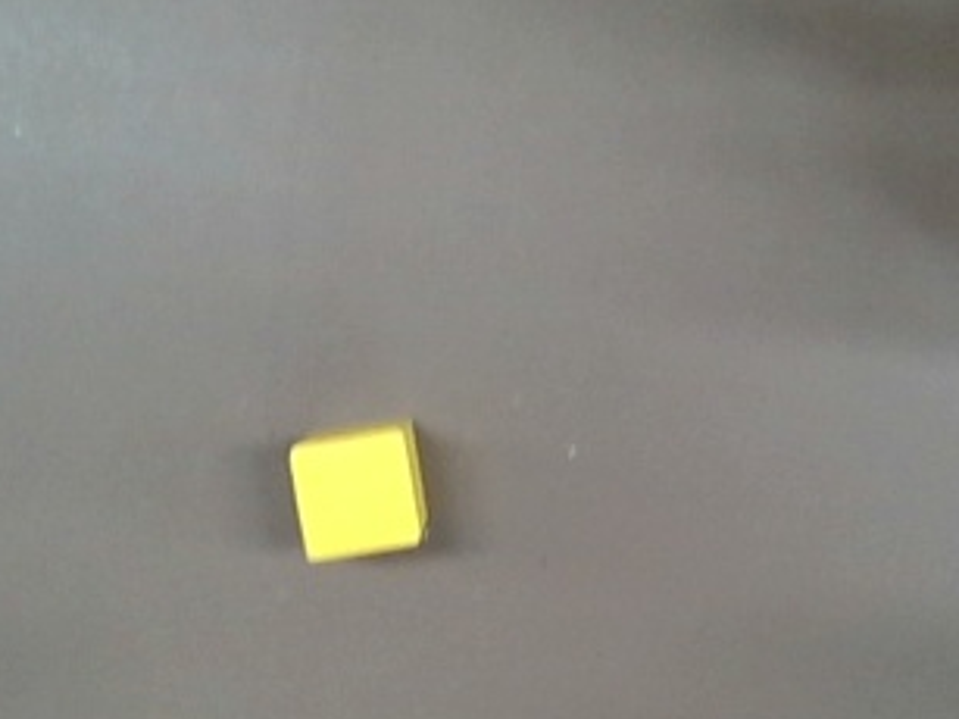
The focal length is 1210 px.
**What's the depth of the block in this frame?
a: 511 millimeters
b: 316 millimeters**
a

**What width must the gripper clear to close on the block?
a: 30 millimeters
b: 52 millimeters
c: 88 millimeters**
b

